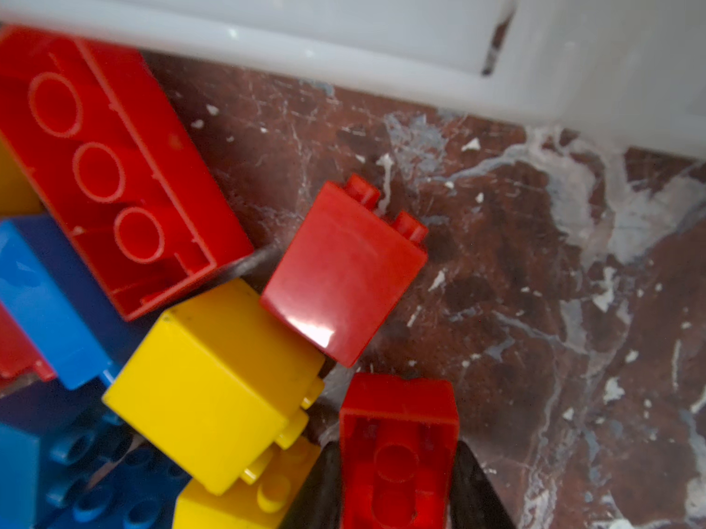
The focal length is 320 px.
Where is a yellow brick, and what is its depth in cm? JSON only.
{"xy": [215, 384], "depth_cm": 7.6}
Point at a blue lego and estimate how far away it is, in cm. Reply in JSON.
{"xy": [26, 261], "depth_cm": 7.2}
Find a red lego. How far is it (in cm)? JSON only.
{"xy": [73, 100], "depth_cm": 7.6}
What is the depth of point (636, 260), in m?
0.09
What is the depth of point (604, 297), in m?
0.10
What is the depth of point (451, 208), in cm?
9.3
